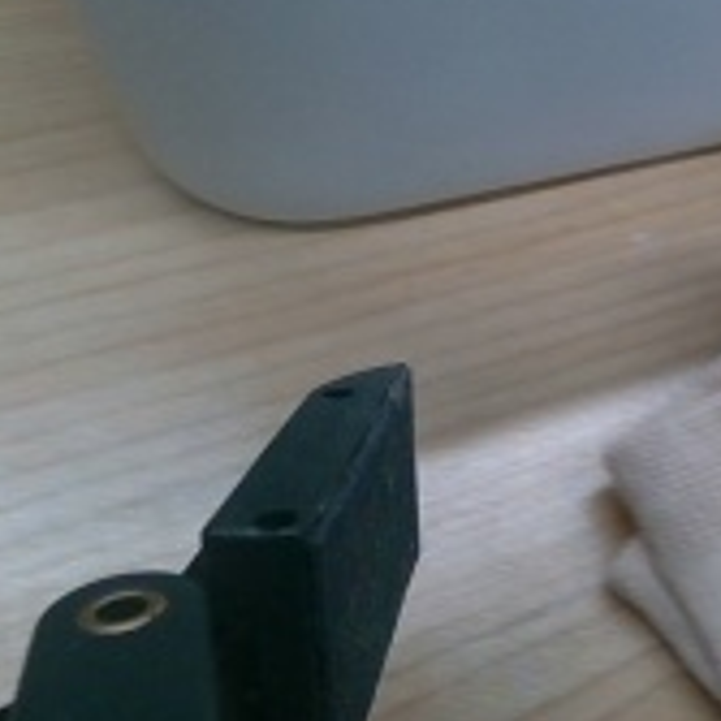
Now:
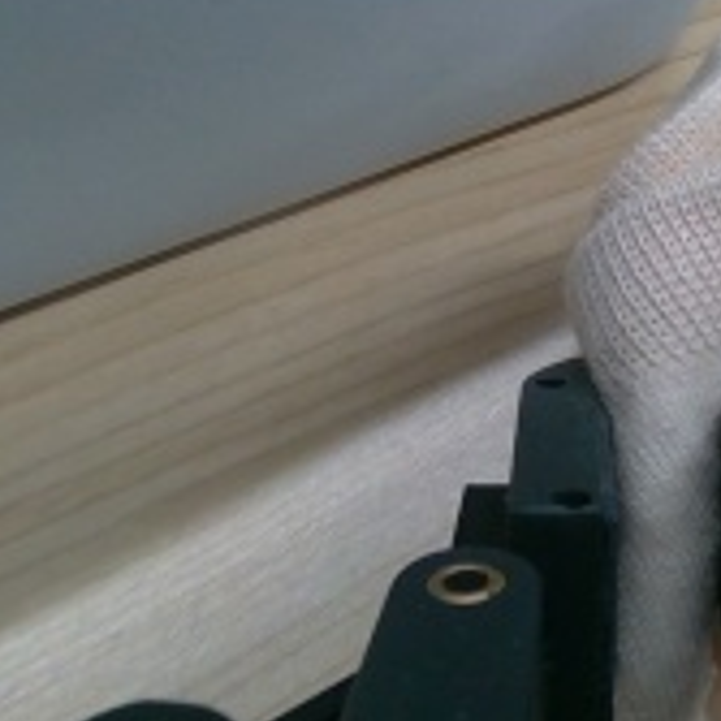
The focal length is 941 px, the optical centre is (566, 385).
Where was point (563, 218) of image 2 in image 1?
out of view
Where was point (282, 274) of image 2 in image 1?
out of view
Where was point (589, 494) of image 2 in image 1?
on the gripper
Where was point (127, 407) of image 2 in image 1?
out of view
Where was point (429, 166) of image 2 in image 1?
out of view
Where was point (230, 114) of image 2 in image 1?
out of view
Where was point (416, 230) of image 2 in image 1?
out of view
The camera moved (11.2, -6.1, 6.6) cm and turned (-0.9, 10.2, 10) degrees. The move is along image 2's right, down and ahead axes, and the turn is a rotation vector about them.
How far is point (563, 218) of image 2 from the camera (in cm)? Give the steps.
In image 1: out of view, so can't triangulate
Depth ~ 16.9 cm
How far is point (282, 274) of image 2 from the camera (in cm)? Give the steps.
In image 1: out of view, so can't triangulate
Depth ~ 15.1 cm
